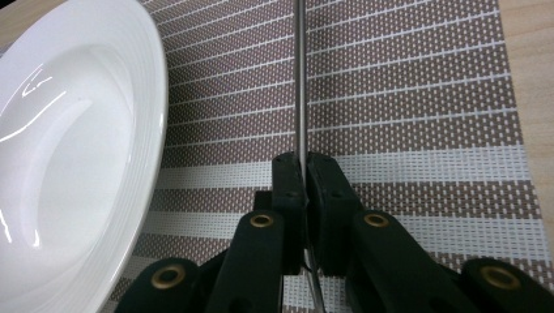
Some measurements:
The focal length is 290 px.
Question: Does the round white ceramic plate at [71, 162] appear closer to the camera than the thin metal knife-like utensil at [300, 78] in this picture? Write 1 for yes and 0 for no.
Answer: 0

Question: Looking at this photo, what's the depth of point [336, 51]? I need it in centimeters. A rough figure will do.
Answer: 13 cm

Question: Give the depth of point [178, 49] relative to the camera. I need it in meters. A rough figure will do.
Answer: 0.17 m

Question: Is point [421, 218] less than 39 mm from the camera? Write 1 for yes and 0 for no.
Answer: 0

